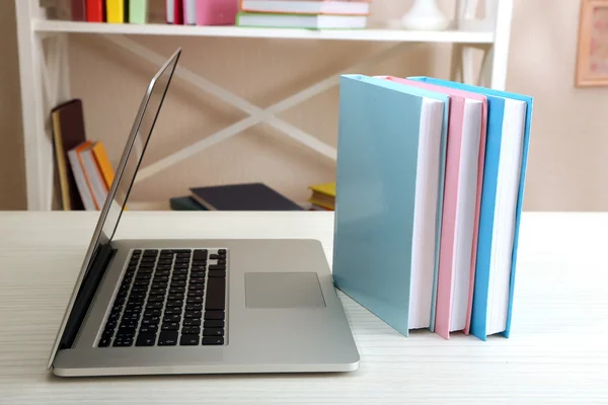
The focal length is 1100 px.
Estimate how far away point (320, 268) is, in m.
1.09
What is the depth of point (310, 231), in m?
1.25
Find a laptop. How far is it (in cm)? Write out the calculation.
Position in the image: (198, 296)
Opposite edges: (82, 265), (353, 338)
Apparent size = sqrt((353 - 82)^2 + (338 - 265)^2) = 281 px
Real size ≈ 24.3 cm
Depth = focal length * real size / apparent size = 1100 * 24.3 / 281 = 95.1 cm
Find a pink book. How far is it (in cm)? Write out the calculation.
Position in the image: (459, 207)
Opposite edges: (447, 338), (461, 91)
Apparent size = sqrt((461 - 447)^2 + (338 - 91)^2) = 247 px
Real size ≈ 20.7 cm
Depth = focal length * real size / apparent size = 1100 * 20.7 / 247 = 92.2 cm
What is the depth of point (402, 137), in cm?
91.8
